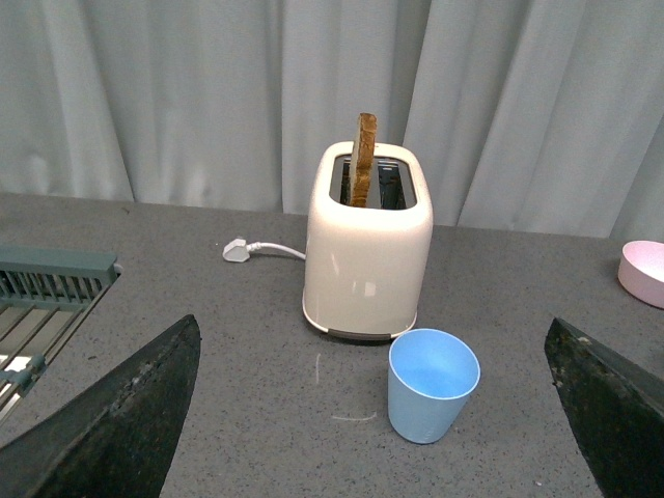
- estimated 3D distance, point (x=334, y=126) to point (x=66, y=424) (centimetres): 62.3
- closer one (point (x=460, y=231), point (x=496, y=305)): point (x=496, y=305)
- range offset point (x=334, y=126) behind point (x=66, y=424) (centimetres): 57.8
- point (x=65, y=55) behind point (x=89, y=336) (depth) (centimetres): 12.7
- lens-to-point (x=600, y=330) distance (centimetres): 52.4
